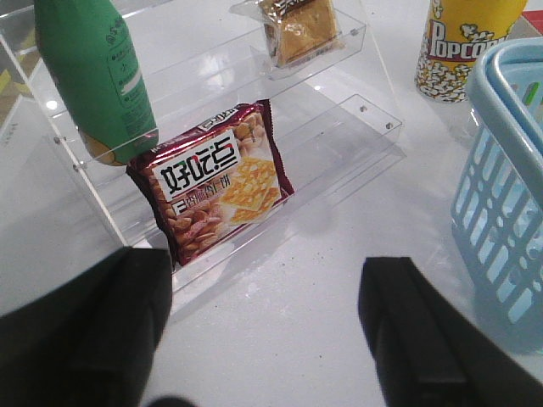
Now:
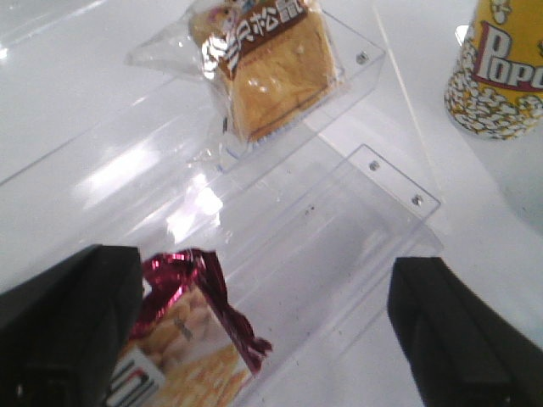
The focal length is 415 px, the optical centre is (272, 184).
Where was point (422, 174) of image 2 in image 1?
[396, 119]
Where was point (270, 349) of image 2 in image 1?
[293, 193]
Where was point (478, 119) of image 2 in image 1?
[433, 86]
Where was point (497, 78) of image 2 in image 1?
[440, 54]
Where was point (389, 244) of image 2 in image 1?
[371, 153]
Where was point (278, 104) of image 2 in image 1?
[304, 47]
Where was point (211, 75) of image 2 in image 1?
[271, 18]
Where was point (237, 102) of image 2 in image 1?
[282, 38]
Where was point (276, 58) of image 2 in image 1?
[304, 18]
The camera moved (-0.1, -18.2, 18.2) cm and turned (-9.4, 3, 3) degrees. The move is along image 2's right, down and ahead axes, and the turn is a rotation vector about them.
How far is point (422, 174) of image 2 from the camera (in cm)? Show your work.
Match in image 1: (396, 119)
Lens distortion: small
Corrected for the turn = (396, 119) rotated by (9.4, -3, -3) degrees = (372, 42)
Parallax in y = 42 - 174 = -132 px
Pixels from centre = 42 - 184 = -142 px
Depth = (focal length * move down - pixels from centre * move ahead) / parallax = (415 * (-18.2) - (-142) * 18.2) / (-132) = (-7553 - (-2584.4)) / (-132) = -4968.6 / (-132) = 37.6 cm
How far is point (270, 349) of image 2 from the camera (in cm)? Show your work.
Match in image 1: (293, 193)
Lens distortion: small
Corrected for the turn = (293, 193) rotated by (9.4, -3, -3) degrees = (270, 124)
Parallax in y = 124 - 349 = -225 px
Pixels from centre = 124 - 184 = -60 px
Depth = (focal length * move down - pixels from centre * move ahead) / parallax = (415 * (-18.2) - (-60) * 18.2) / (-225) = (-7553 - (-1092)) / (-225) = -6461 / (-225) = 28.7 cm
